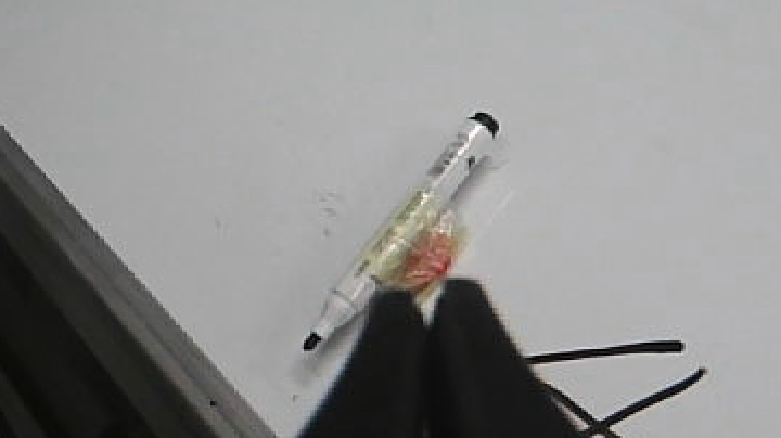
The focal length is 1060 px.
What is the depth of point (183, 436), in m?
0.475
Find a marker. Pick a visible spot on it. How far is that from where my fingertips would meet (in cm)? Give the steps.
Where the fingertips would meet: pixel (438, 365), depth ≈ 11.7 cm
Marker: pixel (376, 272), depth ≈ 45.2 cm
Forward = object depth − fingertip depth = 45.2 − 11.7 = 33.5 cm
Right of the fingertips ≈ -2.5 cm
Down from the fingertips ≈ 5.1 cm
Total distance = √(forward² + right² + down²) = √(33.5² + (-2.5)² + 5.1²) = 34.0 cm
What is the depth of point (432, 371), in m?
0.093
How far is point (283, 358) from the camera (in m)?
0.453
